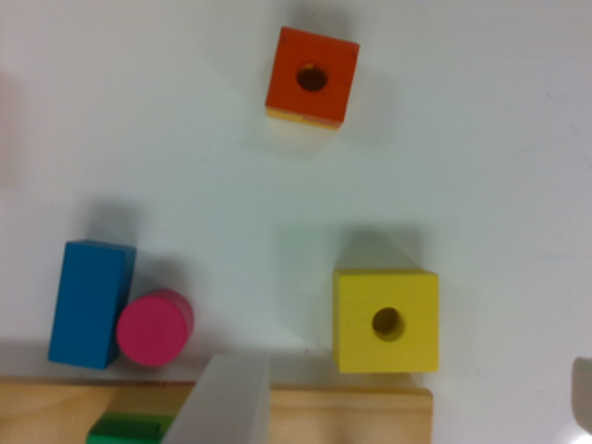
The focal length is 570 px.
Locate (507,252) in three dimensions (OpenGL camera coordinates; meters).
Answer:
(0.116, -0.018, -0.315)

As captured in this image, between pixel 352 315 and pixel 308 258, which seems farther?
pixel 308 258

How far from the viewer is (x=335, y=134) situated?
312 mm

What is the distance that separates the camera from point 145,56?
0.309 metres

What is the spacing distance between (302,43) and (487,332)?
0.605 ft

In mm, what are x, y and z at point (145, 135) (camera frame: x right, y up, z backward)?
(-83, 46, -310)

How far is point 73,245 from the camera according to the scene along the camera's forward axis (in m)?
0.282

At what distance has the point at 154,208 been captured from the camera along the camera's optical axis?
31.0cm

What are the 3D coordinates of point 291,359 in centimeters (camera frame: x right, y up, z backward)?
(-0.3, -7.7, -31.3)

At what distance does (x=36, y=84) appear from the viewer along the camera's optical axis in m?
0.308

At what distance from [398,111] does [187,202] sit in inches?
4.97

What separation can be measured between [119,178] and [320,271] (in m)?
0.121

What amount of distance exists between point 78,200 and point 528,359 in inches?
10.30

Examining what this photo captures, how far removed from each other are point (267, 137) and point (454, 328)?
0.147 metres

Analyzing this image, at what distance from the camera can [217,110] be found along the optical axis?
0.311 meters

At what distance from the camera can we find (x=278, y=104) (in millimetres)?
282

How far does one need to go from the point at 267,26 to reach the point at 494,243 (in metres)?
0.172

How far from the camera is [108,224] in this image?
0.310 metres

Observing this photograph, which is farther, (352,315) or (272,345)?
(272,345)

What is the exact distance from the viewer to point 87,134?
0.309 metres
